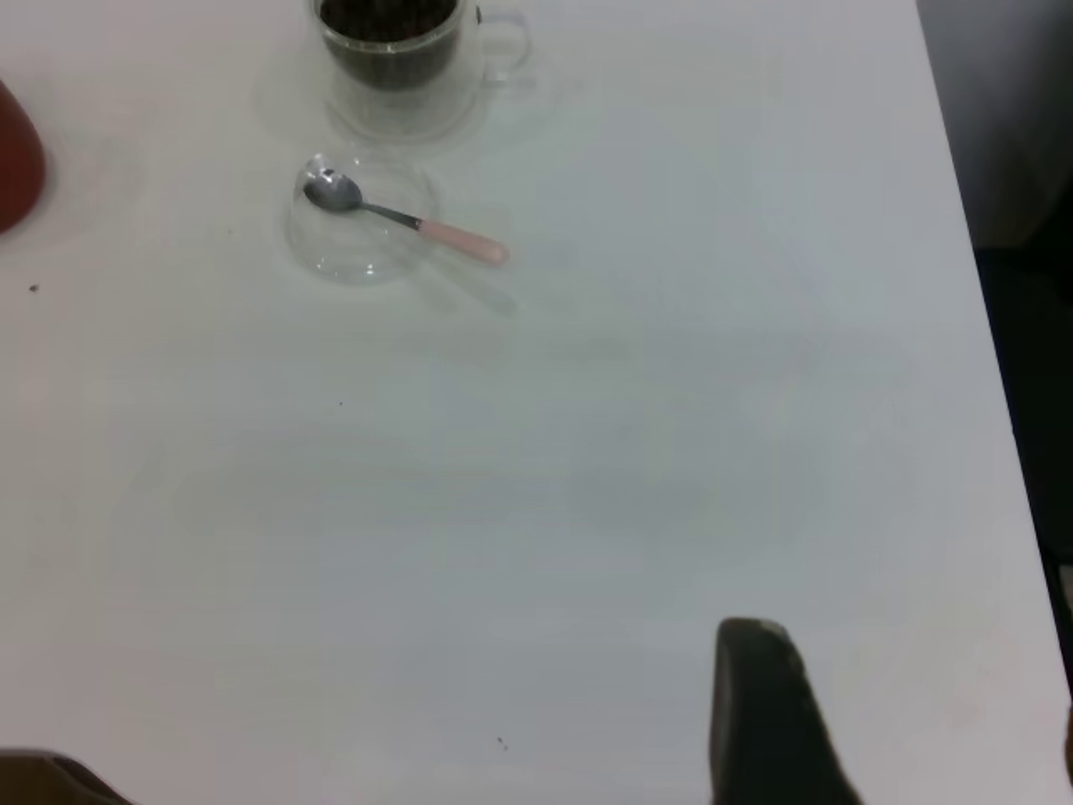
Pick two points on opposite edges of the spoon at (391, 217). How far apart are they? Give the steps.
Real size ≈ 12.2 cm
Edges: (307, 181), (498, 264)
Apparent size = √((498 - 307)² + (264 - 181)²) = 208 px
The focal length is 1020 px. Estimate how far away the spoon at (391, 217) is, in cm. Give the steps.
Depth = focal length × real size / apparent size = 1020 × 12.2 / 208 = 59.8 cm
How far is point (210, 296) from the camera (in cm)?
55.7
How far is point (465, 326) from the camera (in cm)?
54.8
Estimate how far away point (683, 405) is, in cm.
52.5
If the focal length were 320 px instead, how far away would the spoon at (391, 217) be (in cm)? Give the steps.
Depth = focal length × real size / apparent size = 320 × 12.2 / 208 = 18.8 cm
